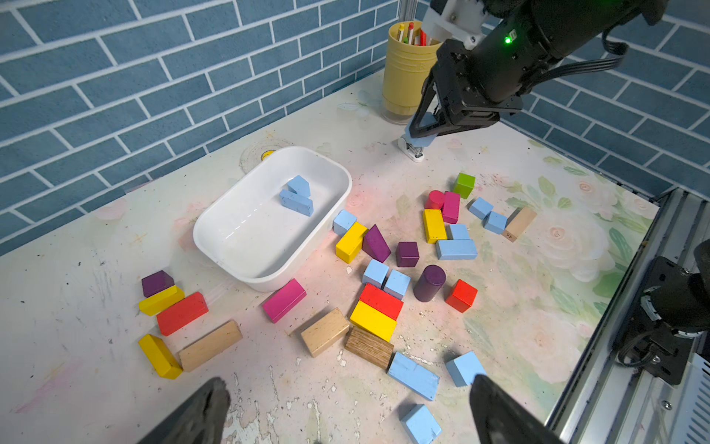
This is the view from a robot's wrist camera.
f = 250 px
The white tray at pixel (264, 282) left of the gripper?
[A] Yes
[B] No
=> [A] Yes
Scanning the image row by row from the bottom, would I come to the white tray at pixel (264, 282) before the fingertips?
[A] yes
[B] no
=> [B] no
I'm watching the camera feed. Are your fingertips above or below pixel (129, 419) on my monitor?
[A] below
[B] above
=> [B] above
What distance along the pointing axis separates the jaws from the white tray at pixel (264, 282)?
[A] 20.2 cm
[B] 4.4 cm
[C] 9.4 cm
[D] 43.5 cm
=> [A] 20.2 cm
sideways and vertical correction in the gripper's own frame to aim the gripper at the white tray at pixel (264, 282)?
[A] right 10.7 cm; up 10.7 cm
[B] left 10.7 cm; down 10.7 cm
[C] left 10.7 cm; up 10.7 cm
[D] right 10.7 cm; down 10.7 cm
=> [B] left 10.7 cm; down 10.7 cm
